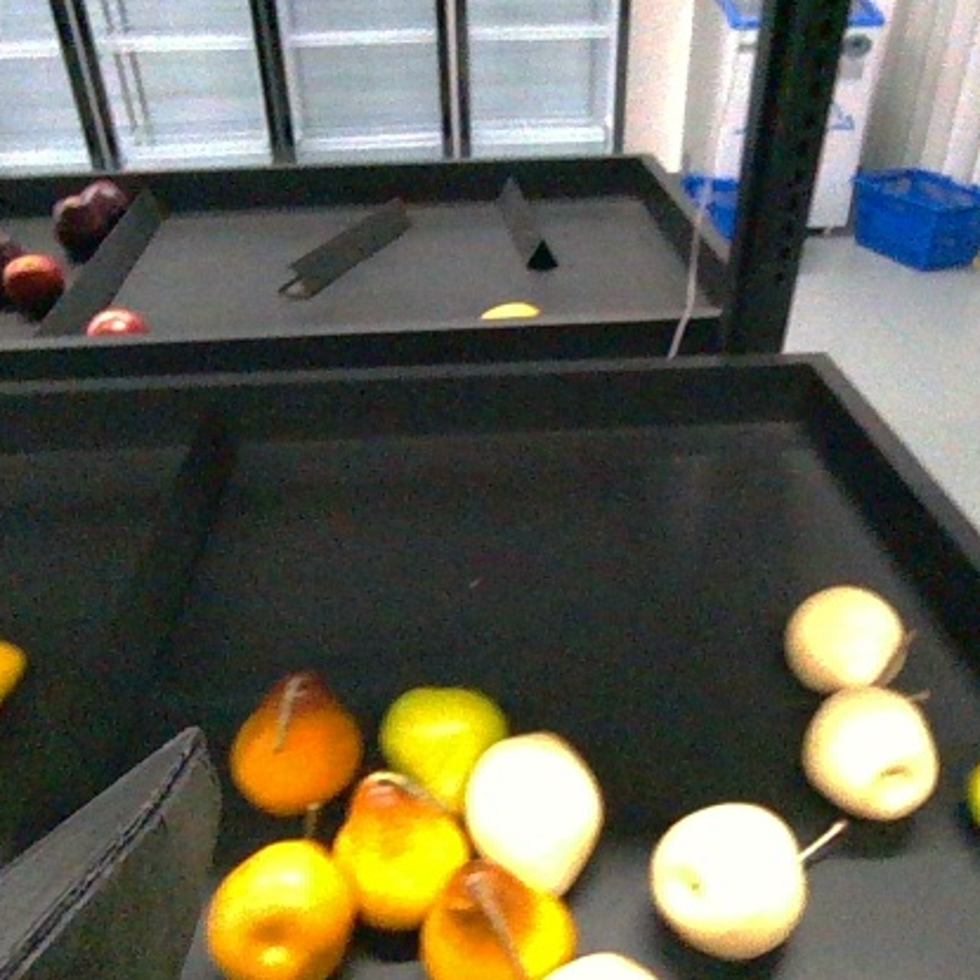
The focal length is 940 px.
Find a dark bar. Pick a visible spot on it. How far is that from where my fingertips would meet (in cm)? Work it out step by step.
Where the fingertips would meet: pixel (577, 753), depth ≈ 10.0 cm
Dark bar: pixel (804, 17), depth ≈ 79.1 cm
Ahead = object depth - fingertip depth = 79.1 - 10.0 = 69.1 cm
Right of the fingertips ≈ 24.7 cm
Down from the fingertips ≈ -46.8 cm
Straight-line distance = sqrt(ahead^2 + right^2 + down^2) = sqrt(69.1^2 + 24.7^2 + (-46.8)^2) = 87.0 cm
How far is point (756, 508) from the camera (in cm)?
87.5
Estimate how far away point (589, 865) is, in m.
0.554
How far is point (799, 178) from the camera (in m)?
0.890
